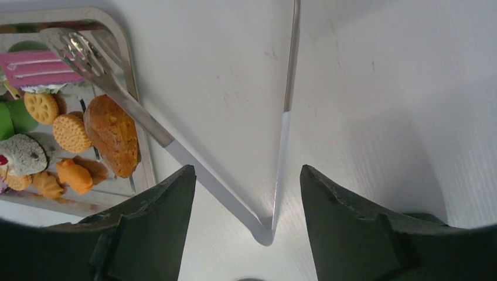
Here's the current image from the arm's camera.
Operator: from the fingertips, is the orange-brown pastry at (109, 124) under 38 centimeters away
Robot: Yep
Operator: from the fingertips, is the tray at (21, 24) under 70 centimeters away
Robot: Yep
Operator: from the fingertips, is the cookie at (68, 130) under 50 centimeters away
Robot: Yep
